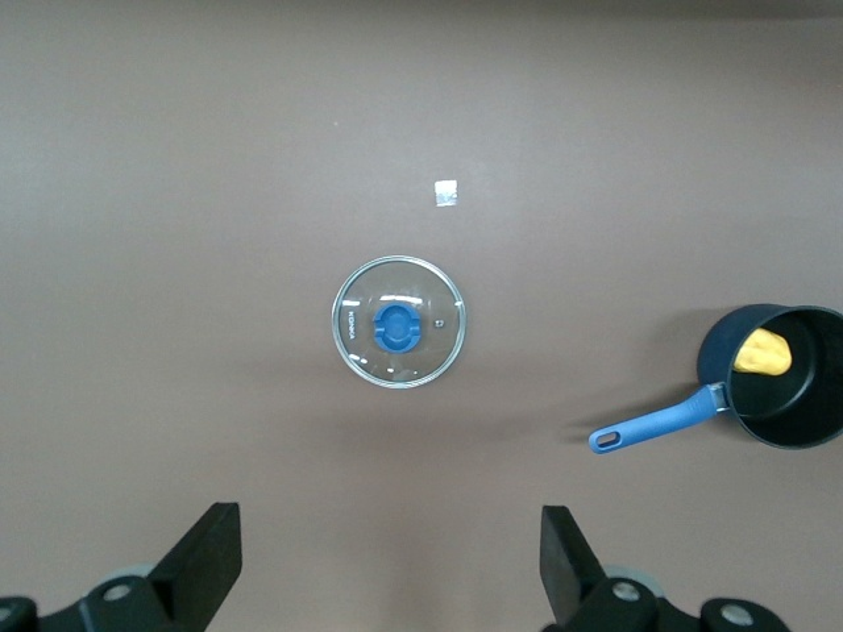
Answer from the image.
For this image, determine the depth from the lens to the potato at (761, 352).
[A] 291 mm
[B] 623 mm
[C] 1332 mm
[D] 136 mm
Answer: B
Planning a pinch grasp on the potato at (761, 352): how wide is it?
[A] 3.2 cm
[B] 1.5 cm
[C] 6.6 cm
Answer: C
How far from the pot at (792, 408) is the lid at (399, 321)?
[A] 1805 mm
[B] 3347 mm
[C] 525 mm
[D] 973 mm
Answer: C
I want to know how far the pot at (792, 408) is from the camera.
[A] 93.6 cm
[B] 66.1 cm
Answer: B
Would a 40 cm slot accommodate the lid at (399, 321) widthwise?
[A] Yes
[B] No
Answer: A
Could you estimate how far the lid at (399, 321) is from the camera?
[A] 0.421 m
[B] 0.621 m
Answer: B
